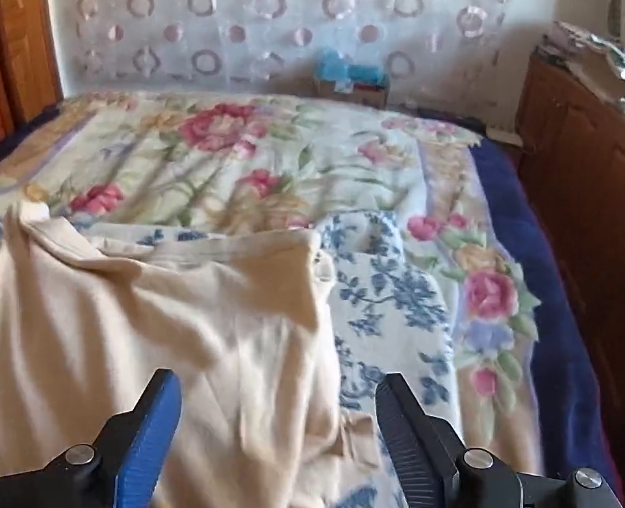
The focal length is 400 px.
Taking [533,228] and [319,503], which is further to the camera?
[533,228]

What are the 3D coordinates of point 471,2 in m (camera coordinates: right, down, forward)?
(0.724, -1.111, 1.420)

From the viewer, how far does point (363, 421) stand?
0.190m

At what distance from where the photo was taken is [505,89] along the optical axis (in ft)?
5.469

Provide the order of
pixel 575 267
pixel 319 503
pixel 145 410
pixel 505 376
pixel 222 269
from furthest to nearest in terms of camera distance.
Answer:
pixel 575 267, pixel 505 376, pixel 222 269, pixel 319 503, pixel 145 410

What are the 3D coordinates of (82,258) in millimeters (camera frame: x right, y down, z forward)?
(-135, 2, 209)

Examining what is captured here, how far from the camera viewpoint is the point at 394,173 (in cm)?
92.6

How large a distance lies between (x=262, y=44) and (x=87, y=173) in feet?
3.925

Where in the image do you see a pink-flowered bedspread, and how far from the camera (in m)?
(250, 161), 0.907 m

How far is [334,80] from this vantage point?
161.1 centimetres

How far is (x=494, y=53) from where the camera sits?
1562 millimetres

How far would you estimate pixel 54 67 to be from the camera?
5.601 feet

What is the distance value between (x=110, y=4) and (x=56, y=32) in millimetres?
391

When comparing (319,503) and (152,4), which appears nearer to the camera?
(319,503)

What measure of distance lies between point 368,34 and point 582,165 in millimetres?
1068

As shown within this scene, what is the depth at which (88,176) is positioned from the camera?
0.834 m

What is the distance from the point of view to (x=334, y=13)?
1578 mm

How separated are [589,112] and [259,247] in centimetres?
148.9
